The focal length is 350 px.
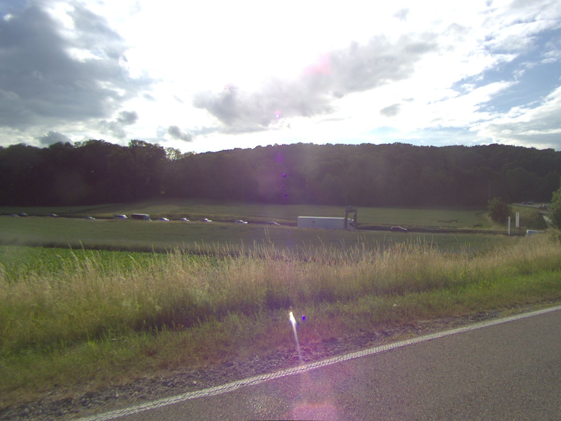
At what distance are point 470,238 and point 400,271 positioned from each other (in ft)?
210

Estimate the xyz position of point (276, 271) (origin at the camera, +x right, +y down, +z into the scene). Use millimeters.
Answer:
(-76, 1064, 6247)

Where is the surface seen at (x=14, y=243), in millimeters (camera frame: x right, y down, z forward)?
(-26061, 3104, 34354)

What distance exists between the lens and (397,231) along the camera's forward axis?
76588 mm

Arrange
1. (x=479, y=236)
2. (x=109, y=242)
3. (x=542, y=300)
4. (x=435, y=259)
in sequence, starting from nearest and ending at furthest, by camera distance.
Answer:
(x=542, y=300) → (x=435, y=259) → (x=109, y=242) → (x=479, y=236)

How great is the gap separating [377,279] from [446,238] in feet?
210

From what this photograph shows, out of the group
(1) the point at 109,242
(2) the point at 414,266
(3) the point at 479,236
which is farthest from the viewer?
(3) the point at 479,236

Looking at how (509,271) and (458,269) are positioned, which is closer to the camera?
(458,269)

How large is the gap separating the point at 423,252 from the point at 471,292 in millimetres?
1664

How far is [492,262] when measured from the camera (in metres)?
9.04

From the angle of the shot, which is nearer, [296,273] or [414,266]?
[296,273]

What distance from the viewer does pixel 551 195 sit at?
39.2 metres

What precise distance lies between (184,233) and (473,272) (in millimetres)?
65337

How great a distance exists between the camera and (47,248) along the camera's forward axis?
29612 mm

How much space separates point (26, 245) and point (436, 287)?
37.0 metres

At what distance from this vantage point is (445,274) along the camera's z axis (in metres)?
7.84

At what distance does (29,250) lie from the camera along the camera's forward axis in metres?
27.4

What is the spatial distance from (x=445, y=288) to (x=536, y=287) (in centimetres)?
196

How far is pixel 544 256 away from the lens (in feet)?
36.1

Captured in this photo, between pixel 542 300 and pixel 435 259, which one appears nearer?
pixel 542 300

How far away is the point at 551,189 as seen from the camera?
39201 millimetres

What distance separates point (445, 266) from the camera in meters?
8.13

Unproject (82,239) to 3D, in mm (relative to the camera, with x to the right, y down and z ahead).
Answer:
(-19871, 2813, 35075)
